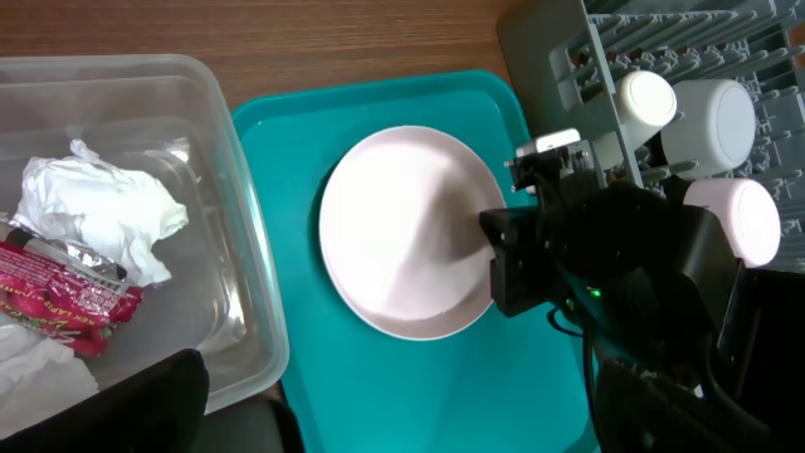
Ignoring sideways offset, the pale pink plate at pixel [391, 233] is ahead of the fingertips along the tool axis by 251 mm.
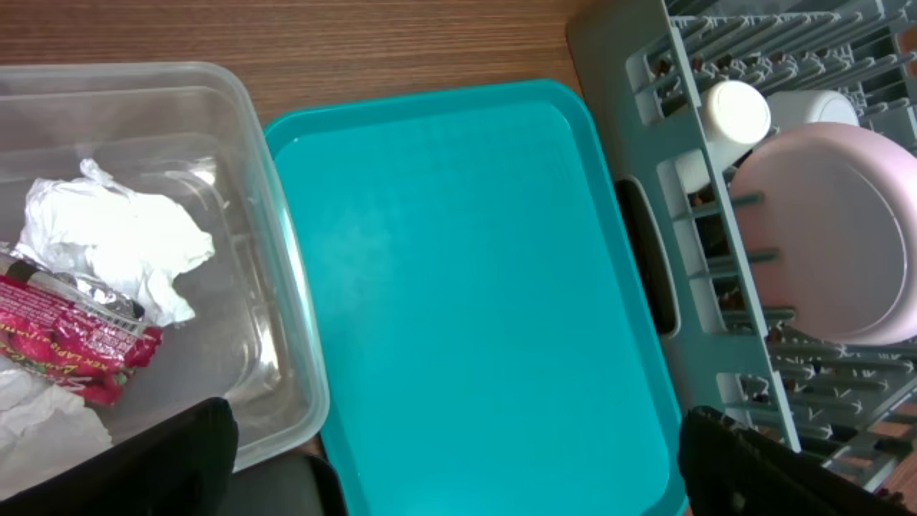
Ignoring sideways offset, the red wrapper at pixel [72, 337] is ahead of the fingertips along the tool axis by 117 mm.
